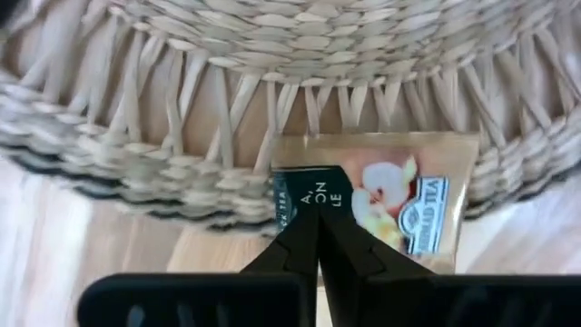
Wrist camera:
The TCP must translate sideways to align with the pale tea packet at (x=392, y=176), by 27 mm right.
